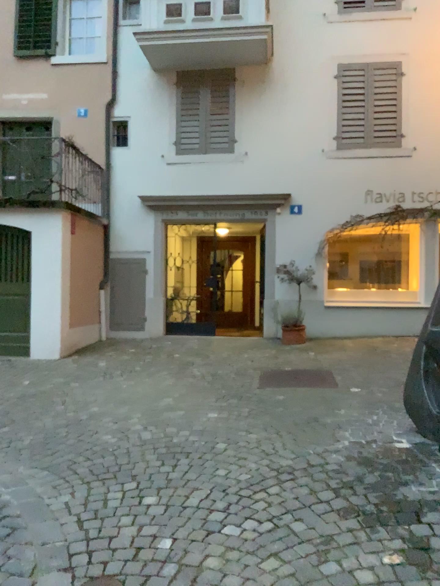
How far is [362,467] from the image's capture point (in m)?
3.04

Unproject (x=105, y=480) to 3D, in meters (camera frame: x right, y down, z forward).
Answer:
(-0.73, 1.25, 3.15)

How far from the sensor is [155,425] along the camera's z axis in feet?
13.6

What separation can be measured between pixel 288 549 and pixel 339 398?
2.45m

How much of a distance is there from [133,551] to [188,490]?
0.62m

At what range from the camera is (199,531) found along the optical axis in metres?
2.49

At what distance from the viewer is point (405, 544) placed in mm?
2234

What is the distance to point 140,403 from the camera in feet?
15.8

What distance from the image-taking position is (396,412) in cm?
405

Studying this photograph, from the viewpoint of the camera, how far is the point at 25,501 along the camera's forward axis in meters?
2.92

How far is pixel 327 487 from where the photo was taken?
2816 mm

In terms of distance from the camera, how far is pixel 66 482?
315 cm

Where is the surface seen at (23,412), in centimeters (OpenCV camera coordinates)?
(-185, 118, 461)

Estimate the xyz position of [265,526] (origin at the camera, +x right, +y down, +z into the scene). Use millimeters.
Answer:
(237, 1215, 2475)
